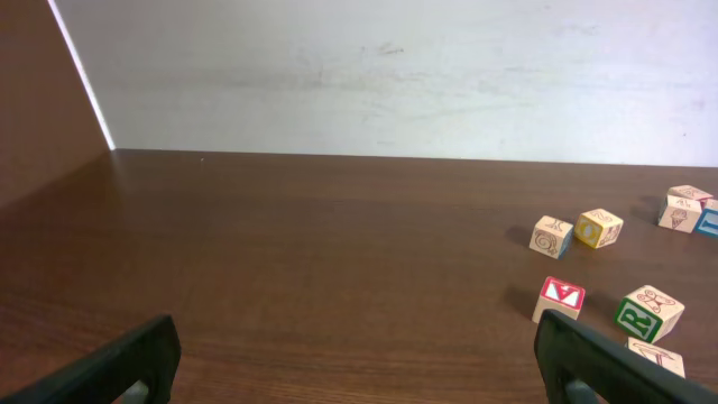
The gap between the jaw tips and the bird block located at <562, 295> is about 10.4 inches.
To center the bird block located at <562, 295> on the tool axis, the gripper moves 6.5 inches to the right and 5.0 inches down.
